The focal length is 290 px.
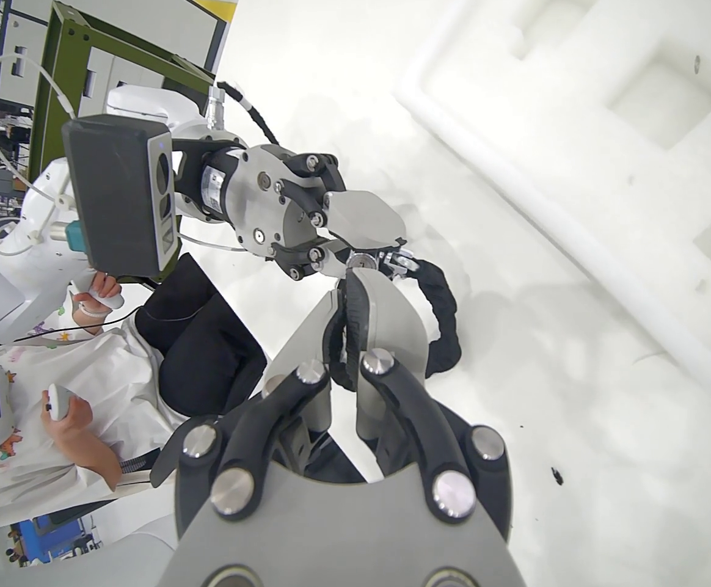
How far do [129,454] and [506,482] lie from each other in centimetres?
92.0

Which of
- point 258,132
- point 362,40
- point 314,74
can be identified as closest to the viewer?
point 362,40

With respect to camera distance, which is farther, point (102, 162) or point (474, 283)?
point (474, 283)

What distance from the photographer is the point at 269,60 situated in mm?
384

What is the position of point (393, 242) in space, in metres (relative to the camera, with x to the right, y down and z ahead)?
(0.021, -0.029, 0.171)

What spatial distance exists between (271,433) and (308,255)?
0.448 feet

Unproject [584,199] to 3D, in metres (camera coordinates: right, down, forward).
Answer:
(0.145, -0.060, 0.178)

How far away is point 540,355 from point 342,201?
201 millimetres

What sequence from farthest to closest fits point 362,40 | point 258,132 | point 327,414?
point 258,132 > point 362,40 > point 327,414

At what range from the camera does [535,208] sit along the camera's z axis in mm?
192

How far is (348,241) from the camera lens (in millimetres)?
164

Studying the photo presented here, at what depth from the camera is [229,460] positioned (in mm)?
63

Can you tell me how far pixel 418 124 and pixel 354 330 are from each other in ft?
0.802

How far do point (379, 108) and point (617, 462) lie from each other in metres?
0.378

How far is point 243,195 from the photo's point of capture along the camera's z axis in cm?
20.2

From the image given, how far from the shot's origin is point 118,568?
0.935 ft

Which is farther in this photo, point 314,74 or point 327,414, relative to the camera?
point 314,74

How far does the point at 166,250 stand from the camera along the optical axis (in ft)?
0.473

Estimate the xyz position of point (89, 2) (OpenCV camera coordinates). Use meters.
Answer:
(-1.157, -1.271, 1.083)

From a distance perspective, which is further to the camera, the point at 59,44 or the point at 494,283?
the point at 59,44

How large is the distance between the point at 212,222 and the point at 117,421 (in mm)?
689

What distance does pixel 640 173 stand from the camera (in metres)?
0.162

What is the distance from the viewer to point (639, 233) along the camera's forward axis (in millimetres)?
164
